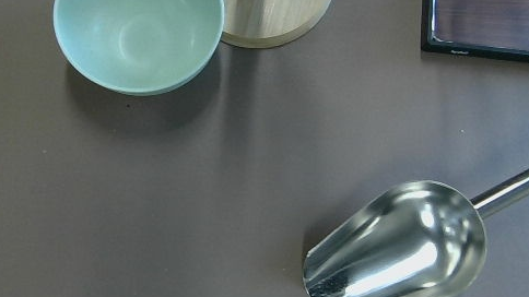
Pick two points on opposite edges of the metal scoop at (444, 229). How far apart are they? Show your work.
Actual size ≈ 8.9 cm
Edges: (427, 180), (465, 286)
Size in pixels = √((465 − 427)² + (286 − 180)²) = 113 px
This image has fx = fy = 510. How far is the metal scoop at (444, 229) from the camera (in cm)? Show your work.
Depth = focal length × actual size ÷ size in pixels = 510 × 8.9 ÷ 113 = 40.2 cm
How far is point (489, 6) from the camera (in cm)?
48.3
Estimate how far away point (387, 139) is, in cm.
45.7
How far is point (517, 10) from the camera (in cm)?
48.4
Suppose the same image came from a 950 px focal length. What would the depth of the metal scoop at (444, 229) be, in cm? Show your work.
Depth = focal length × actual size ÷ size in pixels = 950 × 8.9 ÷ 113 = 74.8 cm
